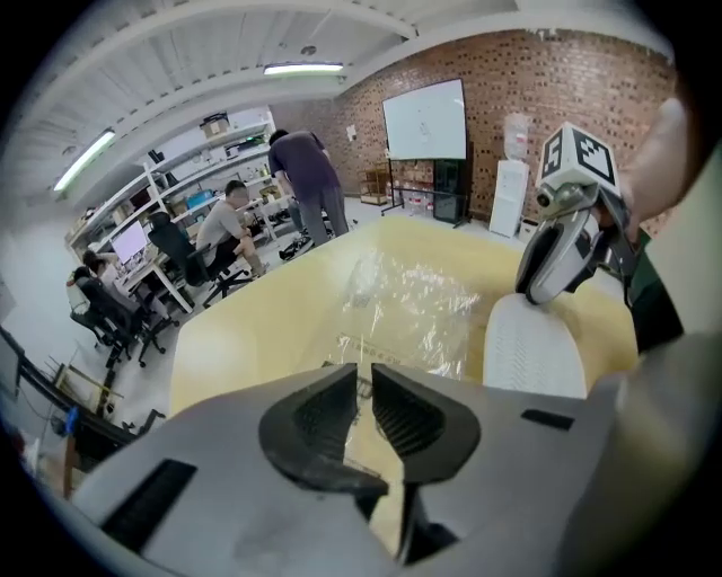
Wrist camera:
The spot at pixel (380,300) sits 23.1 cm from the camera.
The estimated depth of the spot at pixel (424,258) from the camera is 28.8 cm.
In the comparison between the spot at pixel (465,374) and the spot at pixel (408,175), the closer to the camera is the spot at pixel (465,374).
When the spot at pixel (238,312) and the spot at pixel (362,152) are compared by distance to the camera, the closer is the spot at pixel (238,312).
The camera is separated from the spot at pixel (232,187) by 114.4 cm.
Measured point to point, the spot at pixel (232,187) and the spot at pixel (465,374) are 182.5 cm apart.
